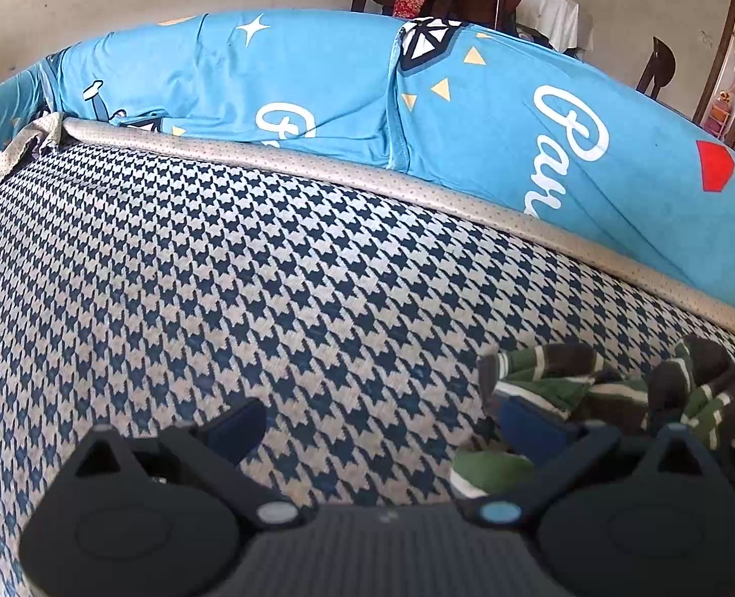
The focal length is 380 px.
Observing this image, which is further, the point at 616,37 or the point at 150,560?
the point at 616,37

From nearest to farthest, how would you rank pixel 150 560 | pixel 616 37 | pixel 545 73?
pixel 150 560 → pixel 545 73 → pixel 616 37

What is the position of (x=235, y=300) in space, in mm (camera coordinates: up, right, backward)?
(-1, -98, -268)

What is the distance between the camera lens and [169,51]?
37.9cm

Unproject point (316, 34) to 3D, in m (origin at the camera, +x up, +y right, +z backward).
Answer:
(0.283, -0.058, -0.331)

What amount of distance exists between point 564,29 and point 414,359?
1794mm

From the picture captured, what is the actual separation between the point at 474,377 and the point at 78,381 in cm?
28.4

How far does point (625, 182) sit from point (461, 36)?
21.7 centimetres

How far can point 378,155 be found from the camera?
373 mm

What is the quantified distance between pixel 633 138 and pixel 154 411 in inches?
18.11

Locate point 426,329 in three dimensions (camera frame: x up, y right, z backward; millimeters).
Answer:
(-21, 41, -259)

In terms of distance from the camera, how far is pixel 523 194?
0.343 m

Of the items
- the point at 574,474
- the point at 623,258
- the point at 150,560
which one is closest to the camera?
the point at 150,560

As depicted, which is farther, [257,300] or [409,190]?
[409,190]

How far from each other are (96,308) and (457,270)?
0.994 ft

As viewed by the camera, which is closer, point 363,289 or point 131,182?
point 363,289

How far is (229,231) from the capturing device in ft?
1.035

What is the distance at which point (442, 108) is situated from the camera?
12.93 inches

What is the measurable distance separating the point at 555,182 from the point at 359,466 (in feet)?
1.015

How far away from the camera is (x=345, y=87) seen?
348 millimetres

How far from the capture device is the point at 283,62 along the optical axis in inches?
13.93

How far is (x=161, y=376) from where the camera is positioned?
0.737ft

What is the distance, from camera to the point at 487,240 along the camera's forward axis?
1.072 ft
